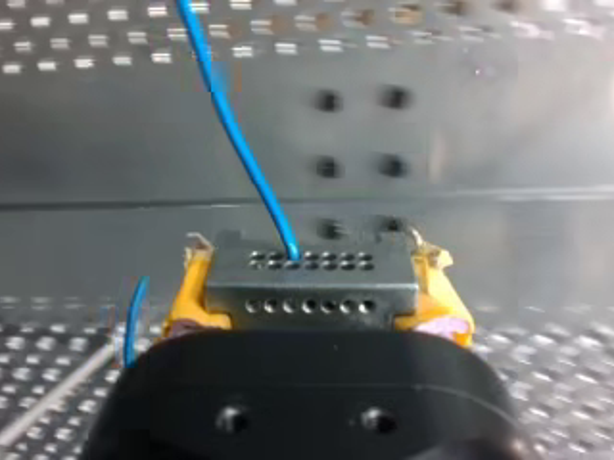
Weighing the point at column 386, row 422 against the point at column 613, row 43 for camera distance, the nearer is the point at column 386, row 422.
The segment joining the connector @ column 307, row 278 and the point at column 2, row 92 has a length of 25.2 centimeters.
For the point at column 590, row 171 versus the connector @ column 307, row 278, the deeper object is the point at column 590, row 171.
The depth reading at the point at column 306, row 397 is 7.6 centimeters.
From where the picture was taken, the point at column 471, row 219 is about 26.6 centimeters away.
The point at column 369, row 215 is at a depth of 27.5 centimeters.
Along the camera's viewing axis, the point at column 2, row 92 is 29.9 centimeters out.
